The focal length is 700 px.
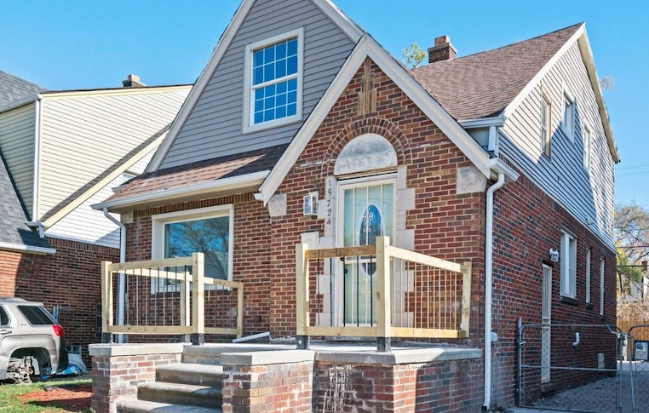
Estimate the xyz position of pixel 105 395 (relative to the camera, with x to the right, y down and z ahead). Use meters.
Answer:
(-2.48, 2.14, 7.94)

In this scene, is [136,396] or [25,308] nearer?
[136,396]

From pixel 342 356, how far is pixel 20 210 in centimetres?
1224

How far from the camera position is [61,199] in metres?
17.1

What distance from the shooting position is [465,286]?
823cm

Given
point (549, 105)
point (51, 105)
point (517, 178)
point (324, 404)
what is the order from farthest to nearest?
1. point (51, 105)
2. point (549, 105)
3. point (517, 178)
4. point (324, 404)

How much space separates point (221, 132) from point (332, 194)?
409 centimetres

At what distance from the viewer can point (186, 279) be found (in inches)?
348

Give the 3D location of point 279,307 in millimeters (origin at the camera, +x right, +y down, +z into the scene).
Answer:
(-649, 1477, 10157)

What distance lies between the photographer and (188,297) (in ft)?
29.0

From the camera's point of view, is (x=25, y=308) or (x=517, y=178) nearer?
(x=517, y=178)

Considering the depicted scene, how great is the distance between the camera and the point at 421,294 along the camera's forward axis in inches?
339

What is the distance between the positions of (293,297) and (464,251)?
2.79m

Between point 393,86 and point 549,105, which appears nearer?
point 393,86

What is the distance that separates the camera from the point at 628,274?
3639cm

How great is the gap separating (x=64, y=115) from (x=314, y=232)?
1043cm

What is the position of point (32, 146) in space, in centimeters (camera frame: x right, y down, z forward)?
(-703, -145, 1711)

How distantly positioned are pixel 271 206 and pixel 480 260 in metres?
3.47

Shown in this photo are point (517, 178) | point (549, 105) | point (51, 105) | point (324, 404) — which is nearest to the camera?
point (324, 404)

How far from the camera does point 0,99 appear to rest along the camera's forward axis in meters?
19.8

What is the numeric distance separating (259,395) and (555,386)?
6.59 metres

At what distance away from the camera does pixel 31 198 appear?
1665 cm

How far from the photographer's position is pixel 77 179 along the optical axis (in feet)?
57.7
